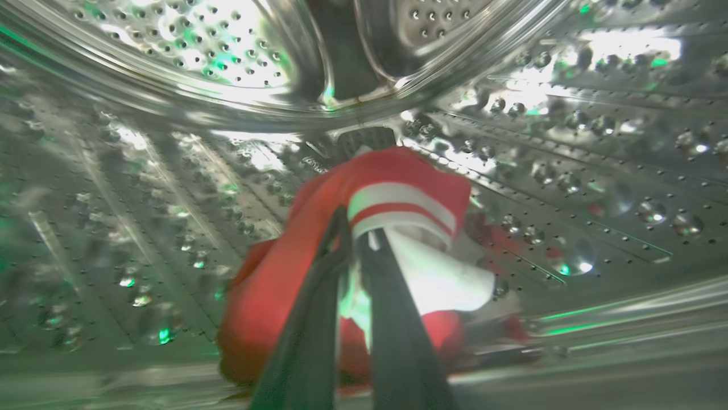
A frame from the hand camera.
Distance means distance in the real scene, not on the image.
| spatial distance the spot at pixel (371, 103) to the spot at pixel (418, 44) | 0.080 m. |
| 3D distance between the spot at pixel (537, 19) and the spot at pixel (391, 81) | 0.150 m. |
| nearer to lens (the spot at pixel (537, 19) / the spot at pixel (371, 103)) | The spot at pixel (537, 19). |
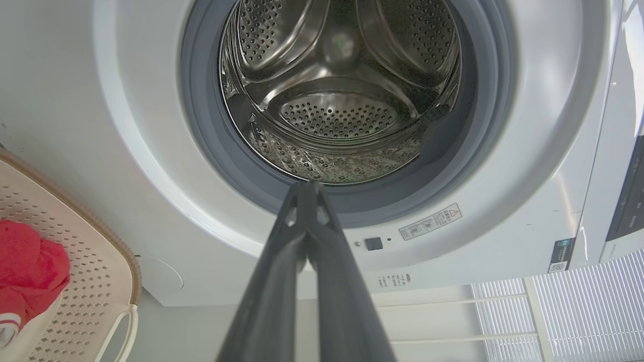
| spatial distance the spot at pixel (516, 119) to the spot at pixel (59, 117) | 0.523 m. |
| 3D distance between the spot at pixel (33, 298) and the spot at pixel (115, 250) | 0.103 m. |
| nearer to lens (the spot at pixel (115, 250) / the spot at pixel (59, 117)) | The spot at pixel (59, 117). |
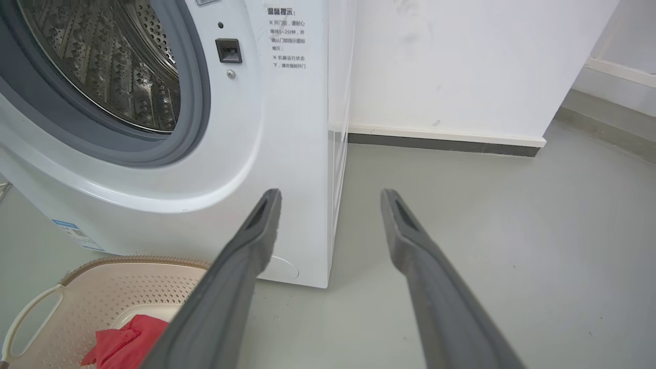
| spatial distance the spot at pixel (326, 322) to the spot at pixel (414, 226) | 0.503 m. |
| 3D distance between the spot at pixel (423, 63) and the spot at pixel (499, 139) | 0.387 m. |
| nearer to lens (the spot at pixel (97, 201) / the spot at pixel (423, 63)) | The spot at pixel (97, 201). |
